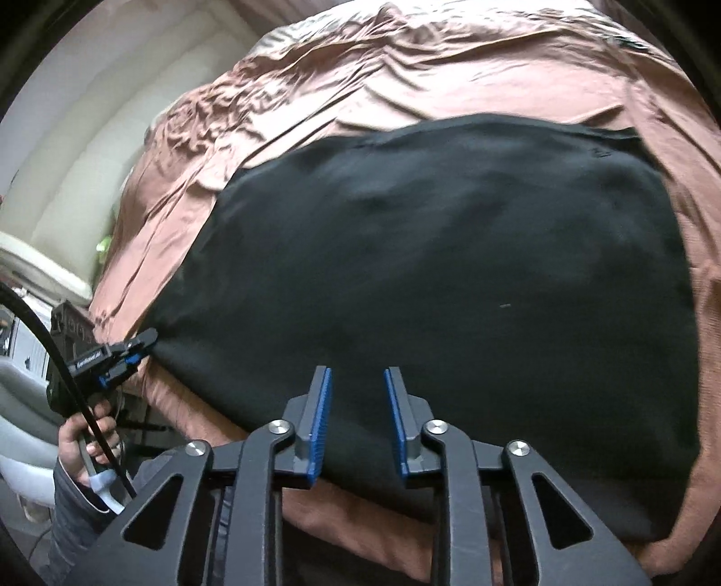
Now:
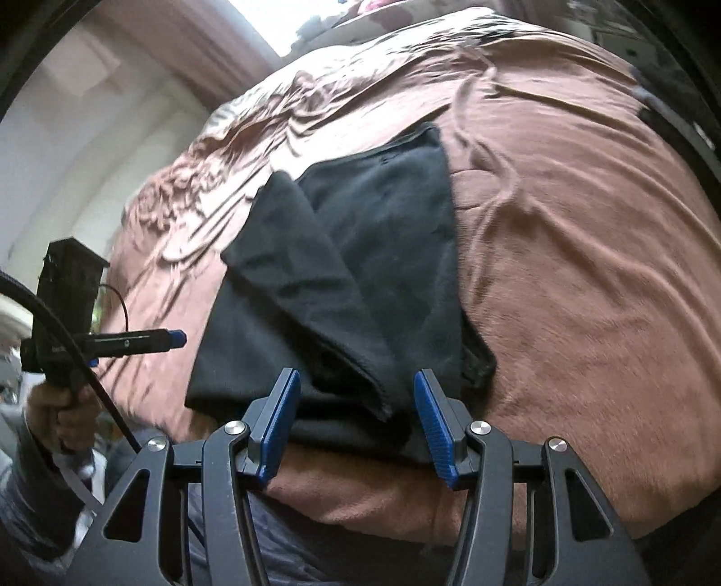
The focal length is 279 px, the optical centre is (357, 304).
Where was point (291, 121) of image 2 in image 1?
[388, 49]
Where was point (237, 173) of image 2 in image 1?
[308, 95]
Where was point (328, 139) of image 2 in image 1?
[462, 81]
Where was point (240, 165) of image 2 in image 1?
[312, 87]
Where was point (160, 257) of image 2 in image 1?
[194, 183]
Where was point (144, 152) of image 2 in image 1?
[179, 69]
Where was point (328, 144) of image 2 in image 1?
[467, 87]
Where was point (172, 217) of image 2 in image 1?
[209, 139]
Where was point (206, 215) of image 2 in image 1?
[267, 138]
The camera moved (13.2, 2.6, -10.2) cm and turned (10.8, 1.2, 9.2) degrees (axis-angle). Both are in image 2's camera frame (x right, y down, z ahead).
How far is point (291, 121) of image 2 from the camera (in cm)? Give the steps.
Same point in image 1: (388, 49)
Lens distortion: too large to triangulate
Depth by eye ≈ 53.4 cm
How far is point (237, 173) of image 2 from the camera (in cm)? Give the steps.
Same point in image 1: (308, 95)
Lens distortion: too large to triangulate
Depth by eye ≈ 56.8 cm
